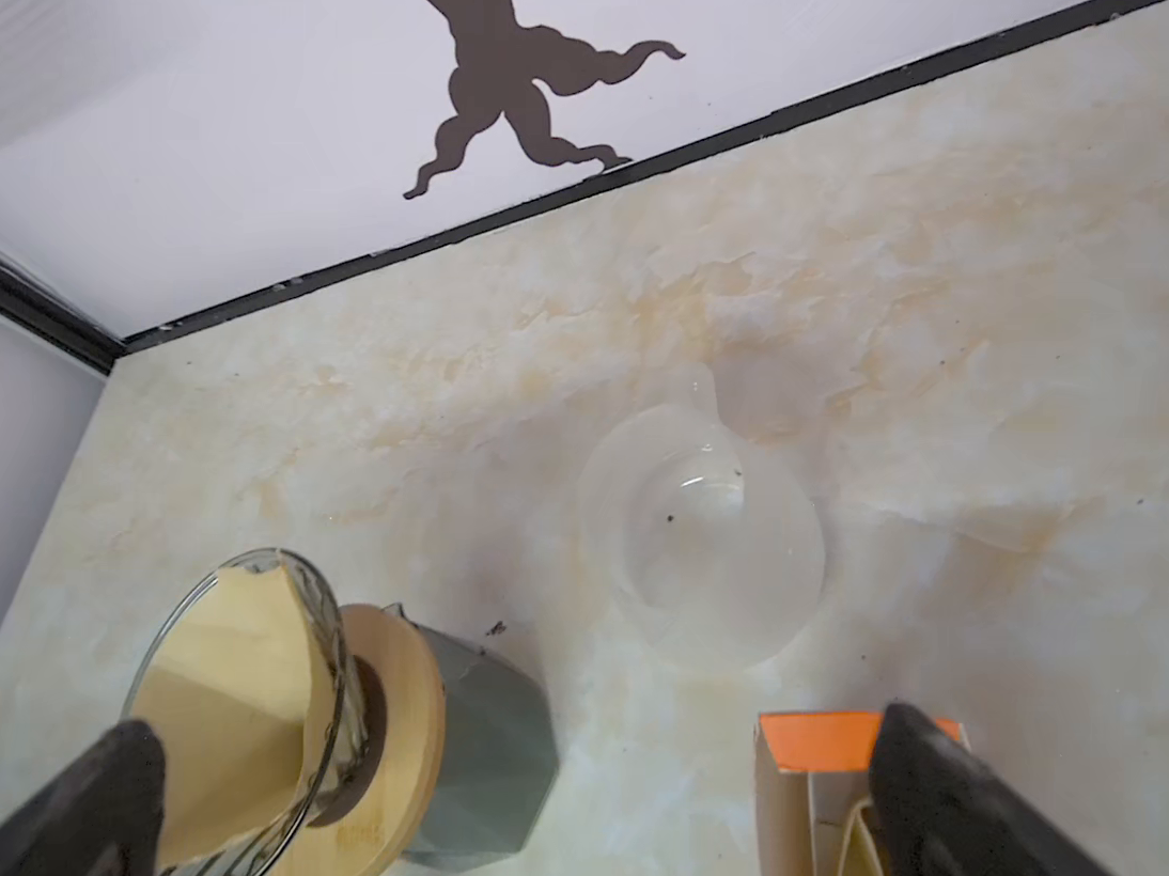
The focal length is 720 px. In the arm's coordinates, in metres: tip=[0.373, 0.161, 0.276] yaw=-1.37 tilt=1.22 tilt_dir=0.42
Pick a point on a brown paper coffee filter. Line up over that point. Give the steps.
Brown paper coffee filter: at (239, 690)
Where the gripper would land: (793, 870)
Offset right in the image ≈ -0.198 m
Offset up in the image ≈ 0.065 m
Image right, in the arm's axes = (cos(yaw), sin(yaw)) = (cos(-1.37), sin(-1.37)) = (0.199, -0.980)
Image up, in the arm's axes = (-sin(yaw), cos(yaw)) = (0.980, 0.199)
Move = offset right · image right + offset up · image up = -0.198 · (0.199, -0.980) + 0.065 · (0.980, 0.199) = (0.024, 0.207) m
Goal = tip + move = (0.373, 0.161) + (0.024, 0.207) = (0.397, 0.368) m
Distance to move = √(0.024² + 0.207²) = 0.208 m
Lined up to begin with (within 0.02 m)? 0.208 ≥ 0.02, so no
